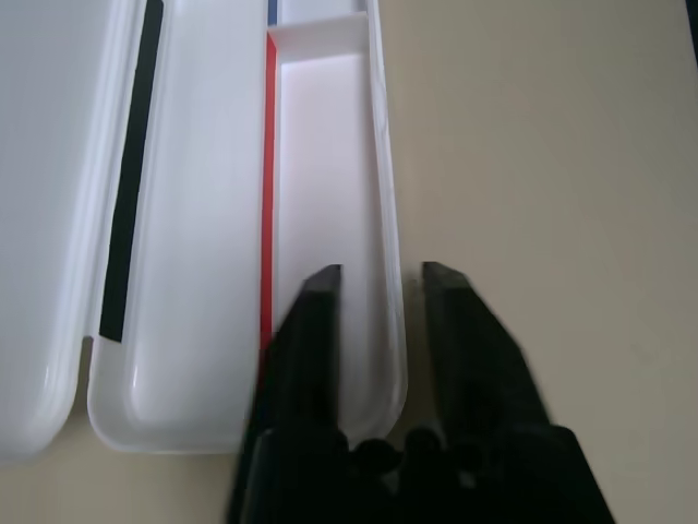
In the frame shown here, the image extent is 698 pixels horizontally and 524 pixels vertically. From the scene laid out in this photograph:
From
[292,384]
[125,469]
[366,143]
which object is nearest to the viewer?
[292,384]

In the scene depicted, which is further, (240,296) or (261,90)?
(261,90)

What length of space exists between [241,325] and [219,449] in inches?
1.34

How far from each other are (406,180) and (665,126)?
9.0 centimetres

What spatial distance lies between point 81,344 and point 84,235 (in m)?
0.03

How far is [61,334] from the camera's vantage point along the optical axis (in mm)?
108

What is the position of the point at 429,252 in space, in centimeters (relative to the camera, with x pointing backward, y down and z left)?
(-13.6, -0.4, -2.5)

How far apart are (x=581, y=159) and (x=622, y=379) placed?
7.1 cm

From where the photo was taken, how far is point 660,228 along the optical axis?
0.13 metres

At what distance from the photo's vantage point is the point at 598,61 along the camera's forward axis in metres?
0.15

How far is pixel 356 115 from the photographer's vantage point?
0.15 metres

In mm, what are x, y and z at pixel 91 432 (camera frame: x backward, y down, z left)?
(-126, 49, 77)

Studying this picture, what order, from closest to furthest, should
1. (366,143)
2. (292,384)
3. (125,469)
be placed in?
(292,384)
(125,469)
(366,143)

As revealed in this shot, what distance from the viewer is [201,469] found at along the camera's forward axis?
12.0 centimetres

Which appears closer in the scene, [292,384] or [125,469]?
[292,384]

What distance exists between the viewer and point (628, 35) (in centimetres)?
15.7

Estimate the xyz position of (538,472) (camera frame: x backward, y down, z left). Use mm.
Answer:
(-57, 28, -25)

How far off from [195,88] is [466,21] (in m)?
0.11

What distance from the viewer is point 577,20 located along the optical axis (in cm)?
16.1

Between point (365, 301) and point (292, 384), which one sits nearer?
point (292, 384)

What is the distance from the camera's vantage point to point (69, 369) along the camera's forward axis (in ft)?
0.35

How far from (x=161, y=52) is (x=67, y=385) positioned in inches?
4.95

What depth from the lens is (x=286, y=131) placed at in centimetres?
15.3
